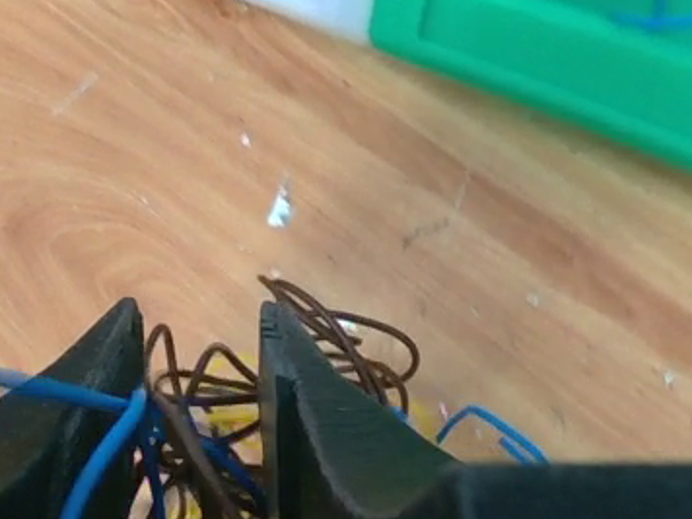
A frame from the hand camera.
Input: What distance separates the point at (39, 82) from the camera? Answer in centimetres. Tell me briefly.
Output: About 30.0 cm.
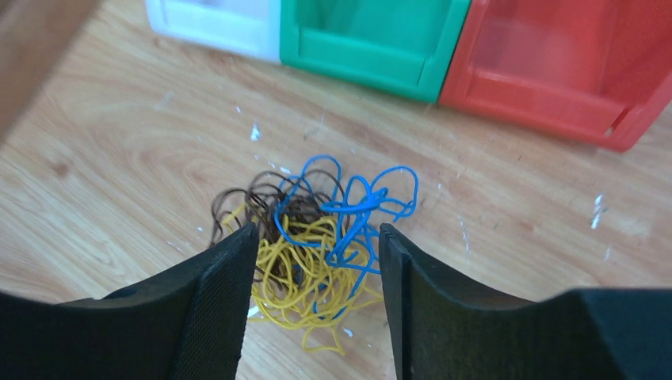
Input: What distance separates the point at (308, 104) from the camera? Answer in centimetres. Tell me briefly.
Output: About 27.8 cm.
